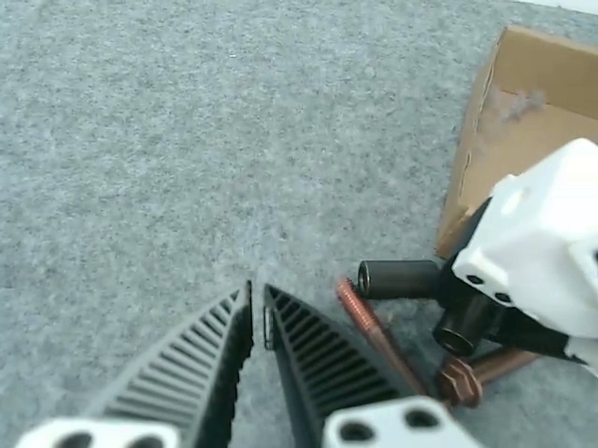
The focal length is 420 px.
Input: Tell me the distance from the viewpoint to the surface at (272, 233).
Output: It's about 8.4 inches away.
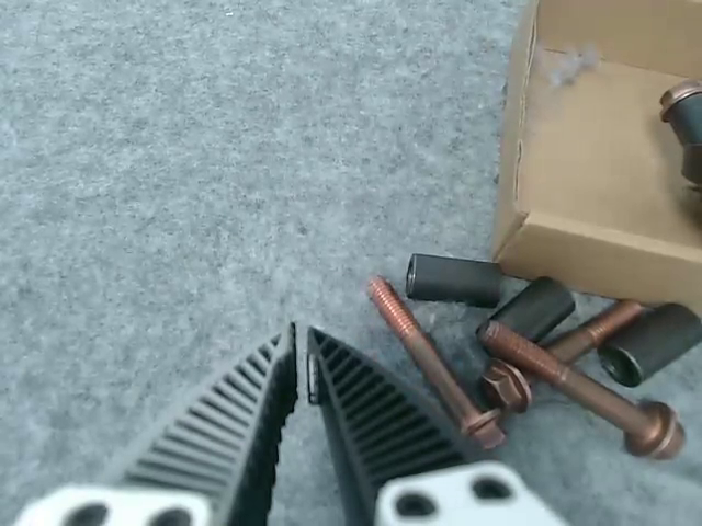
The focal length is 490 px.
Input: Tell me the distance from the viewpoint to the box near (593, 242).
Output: It's about 6.4 inches away.
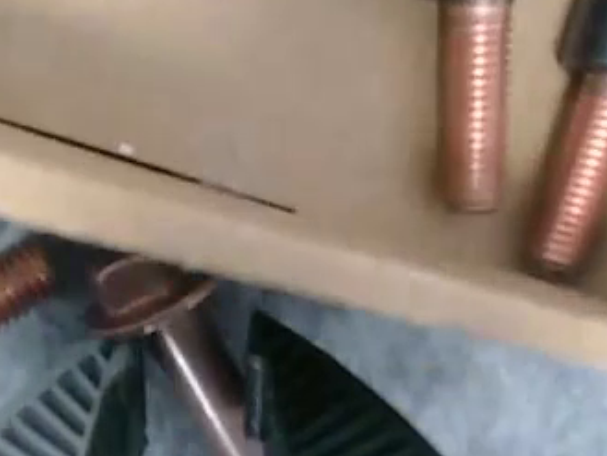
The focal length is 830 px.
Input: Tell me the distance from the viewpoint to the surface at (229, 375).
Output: It's about 4.8 inches away.
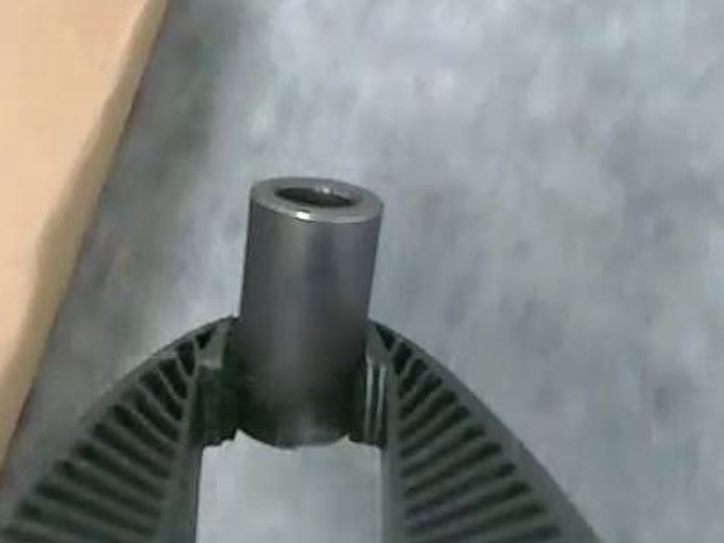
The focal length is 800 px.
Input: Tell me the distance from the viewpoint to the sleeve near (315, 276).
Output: It's about 4.2 inches away.
